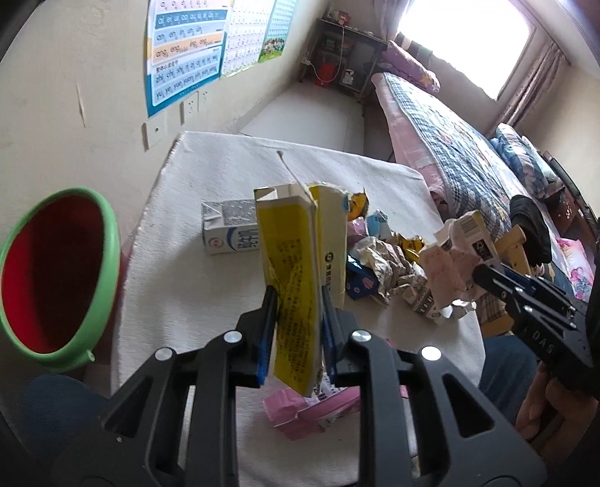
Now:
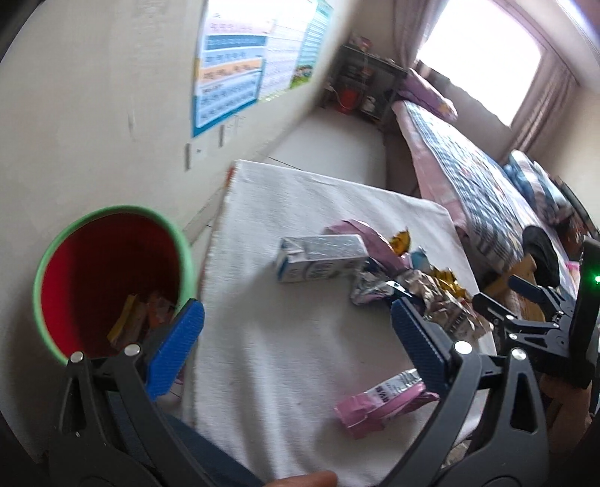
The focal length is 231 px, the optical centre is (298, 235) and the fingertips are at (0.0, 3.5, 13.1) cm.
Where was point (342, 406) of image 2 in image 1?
[270, 401]
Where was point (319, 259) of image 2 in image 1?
[241, 224]
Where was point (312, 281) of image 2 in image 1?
[245, 252]
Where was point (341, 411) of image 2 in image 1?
[268, 406]
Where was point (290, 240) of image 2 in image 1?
[209, 205]
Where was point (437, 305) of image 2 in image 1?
[398, 280]
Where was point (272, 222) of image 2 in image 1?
[208, 190]
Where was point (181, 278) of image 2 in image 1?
[103, 254]
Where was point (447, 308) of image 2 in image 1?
[412, 283]
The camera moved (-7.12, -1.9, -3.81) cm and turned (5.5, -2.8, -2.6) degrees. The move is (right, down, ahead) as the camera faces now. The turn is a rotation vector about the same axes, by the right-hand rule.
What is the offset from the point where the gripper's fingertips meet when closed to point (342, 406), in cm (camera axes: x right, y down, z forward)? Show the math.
Match in image 1: (270, 401)
Lens distortion: too large to triangulate
Depth ≈ 19.1 cm
Right of the camera ≈ 4.7 cm
Down from the camera ≈ 18.0 cm
Offset = (right, down, depth) - fingertips = (4.7, 18.0, 19.1) - (0.0, 3.5, 13.1) = (4.7, 14.5, 6.0) cm
Would the fingertips close on that exact spot? no
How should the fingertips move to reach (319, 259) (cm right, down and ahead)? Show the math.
Match in image 1: (241, 224)
Lens distortion: small
With the camera's turn undone = (241, 224) rotated by (-5.5, 2.8, 2.6) degrees = (253, 244)
Shift in x = 253 - 319 = -66 px
Pixels from centre = 253 - 298 = -45 px
Depth = (focal length * move right - pixels from centre * move ahead) / shift = (231 * (-7.12) - (-45) * (-3.81)) / (-66) = (-1644.72 - 171.45) / (-66) = -1816.17 / (-66) = 27.5 cm
Right of the camera = (x - centre x) * depth / focal length = (319 - 298) * 27.5 / 231 = 2.5 cm
Down from the camera = (y - centre y) * depth / focal length = (259 - 235) * 27.5 / 231 = 2.9 cm
Offset = (right, down, depth) - fingertips = (2.5, 2.9, 27.5) - (0.0, 3.5, 13.1) = (2.5, -0.6, 14.4) cm
Would the fingertips close on that exact spot? no
